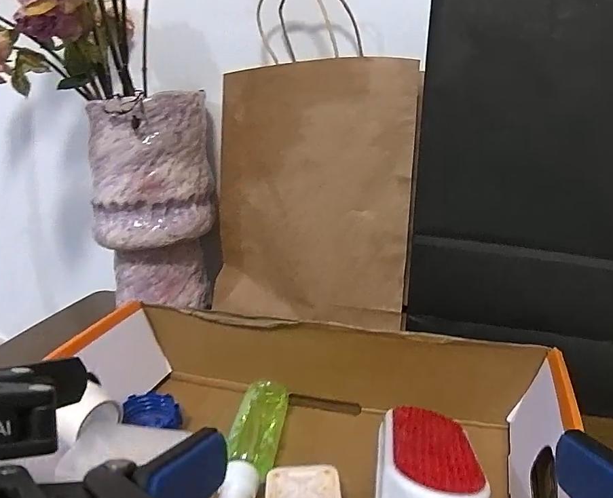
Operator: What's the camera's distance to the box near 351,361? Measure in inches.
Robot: roughly 13.9 in
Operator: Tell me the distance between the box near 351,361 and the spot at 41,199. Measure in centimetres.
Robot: roughly 57.8 cm
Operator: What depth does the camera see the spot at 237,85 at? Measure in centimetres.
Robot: roughly 48.1 cm
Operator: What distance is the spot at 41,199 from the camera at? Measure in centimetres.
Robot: roughly 69.3 cm
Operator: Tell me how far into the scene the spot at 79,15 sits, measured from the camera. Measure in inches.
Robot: roughly 14.8 in
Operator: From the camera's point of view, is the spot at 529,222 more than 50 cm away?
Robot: no
